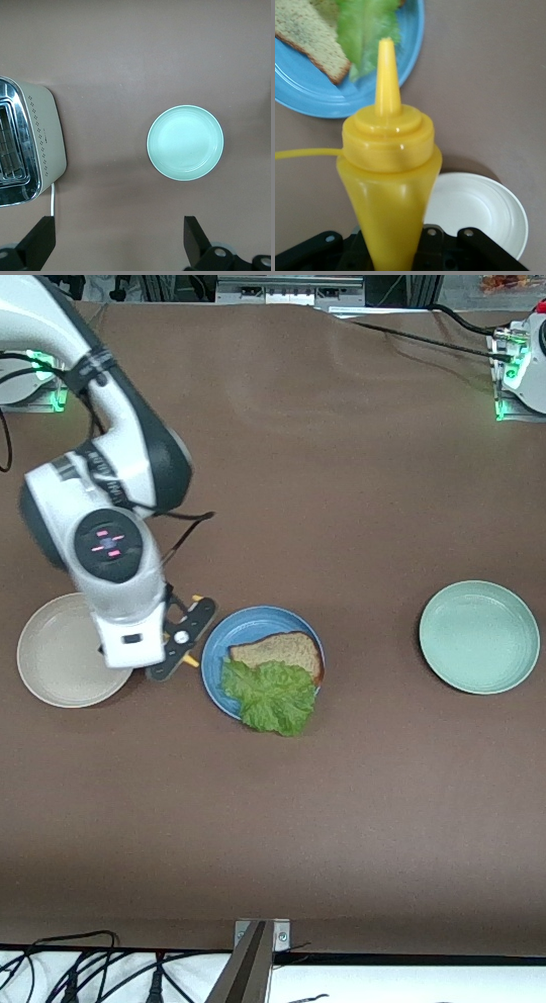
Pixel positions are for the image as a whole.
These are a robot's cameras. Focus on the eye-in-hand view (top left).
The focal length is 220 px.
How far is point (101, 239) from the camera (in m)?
0.629
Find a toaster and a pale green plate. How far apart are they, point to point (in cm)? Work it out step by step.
Toaster: pixel (36, 147), depth ≈ 42.1 cm
Pale green plate: pixel (185, 141), depth ≈ 58.5 cm
Offset in the image plane ≈ 32.6 cm
Depth offset = 58.5 − 42.1 = 16.4 cm
Straight-line distance = √(offset in the image plane² + depth offset²) = √(32.6² + 16.4²) = 36.5 cm
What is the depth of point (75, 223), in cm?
62.4
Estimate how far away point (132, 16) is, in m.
0.549
